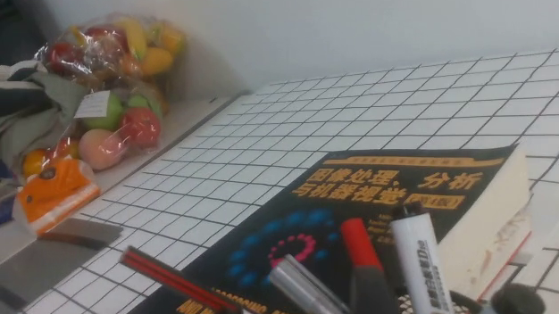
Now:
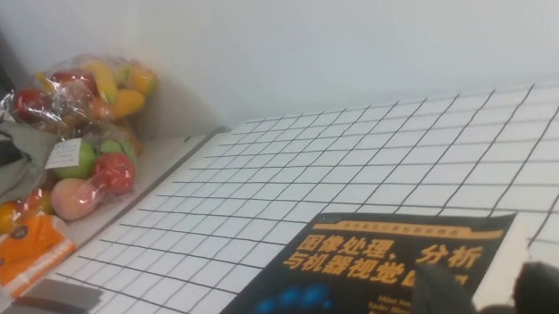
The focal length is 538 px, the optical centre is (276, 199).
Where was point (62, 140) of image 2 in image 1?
[91, 92]
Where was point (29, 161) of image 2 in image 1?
[60, 111]
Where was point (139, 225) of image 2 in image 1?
[161, 173]
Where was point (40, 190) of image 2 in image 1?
[69, 138]
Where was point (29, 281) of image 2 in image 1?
[55, 220]
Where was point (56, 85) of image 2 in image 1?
[89, 38]
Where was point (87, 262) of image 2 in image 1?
[111, 204]
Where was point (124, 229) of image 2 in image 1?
[147, 176]
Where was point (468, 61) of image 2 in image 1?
[492, 22]
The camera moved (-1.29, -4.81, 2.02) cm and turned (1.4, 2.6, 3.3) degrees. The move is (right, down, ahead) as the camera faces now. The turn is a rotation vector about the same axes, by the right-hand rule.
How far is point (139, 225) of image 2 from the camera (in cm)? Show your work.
Match in image 1: (161, 173)
Lens distortion: small
Corrected for the turn = (161, 173) rotated by (-1.4, -2.6, -3.3) degrees = (134, 193)
Parallax in y = 193 − 225 = -32 px
Pixels from centre = 193 − 199 = -6 px
Depth = (focal length × move down − pixels from centre × move ahead) / parallax = (538 × (-4.81) − (-6) × 2.02) / (-32) = (-2587.78 − (-12.12)) / (-32) = -2575.66 / (-32) = 80.5 cm
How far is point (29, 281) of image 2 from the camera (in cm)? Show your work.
Match in image 1: (55, 220)
Lens distortion: small
Corrected for the turn = (55, 220) rotated by (-1.4, -2.6, -3.3) degrees = (28, 247)
Parallax in y = 247 − 281 = -34 px
Pixels from centre = 247 − 199 = 48 px
Depth = (focal length × move down − pixels from centre × move ahead) / parallax = (538 × (-4.81) − 48 × 2.02) / (-34) = (-2587.78 − 96.96) / (-34) = -2684.74 / (-34) = 79.0 cm
